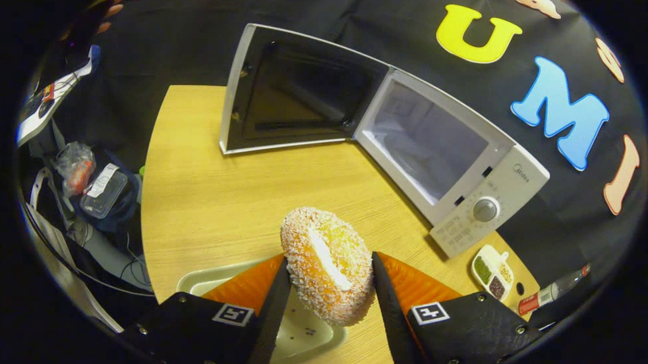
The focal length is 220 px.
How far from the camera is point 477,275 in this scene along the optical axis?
29.4cm

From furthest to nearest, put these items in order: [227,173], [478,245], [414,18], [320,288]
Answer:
[414,18] → [478,245] → [227,173] → [320,288]

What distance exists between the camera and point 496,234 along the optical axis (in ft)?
1.483

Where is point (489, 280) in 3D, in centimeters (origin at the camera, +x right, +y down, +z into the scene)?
(33.9, 24.3, 29.1)

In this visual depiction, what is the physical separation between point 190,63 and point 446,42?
1230mm

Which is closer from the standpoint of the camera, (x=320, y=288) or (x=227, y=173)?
(x=320, y=288)

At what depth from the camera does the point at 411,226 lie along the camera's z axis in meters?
0.373

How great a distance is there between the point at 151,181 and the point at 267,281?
0.267m

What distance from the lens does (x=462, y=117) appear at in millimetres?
288

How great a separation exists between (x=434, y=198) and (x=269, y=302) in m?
0.402

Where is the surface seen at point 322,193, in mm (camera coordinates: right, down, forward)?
(-3, 23, 357)

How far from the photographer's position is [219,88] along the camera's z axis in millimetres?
534

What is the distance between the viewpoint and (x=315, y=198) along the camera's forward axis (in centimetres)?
34.3

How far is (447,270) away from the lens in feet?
1.007

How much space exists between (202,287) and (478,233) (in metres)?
0.401

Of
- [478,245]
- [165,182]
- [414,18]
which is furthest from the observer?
[414,18]

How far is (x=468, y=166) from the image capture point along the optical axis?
12.74 inches

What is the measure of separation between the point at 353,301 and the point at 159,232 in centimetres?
23.6

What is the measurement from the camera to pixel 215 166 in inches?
12.29

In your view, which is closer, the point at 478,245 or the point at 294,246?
the point at 294,246

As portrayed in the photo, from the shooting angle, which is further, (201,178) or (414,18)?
(414,18)

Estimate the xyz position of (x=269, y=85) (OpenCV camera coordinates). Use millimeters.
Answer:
(-83, -164, 279)

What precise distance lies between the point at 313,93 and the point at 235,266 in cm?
33.1
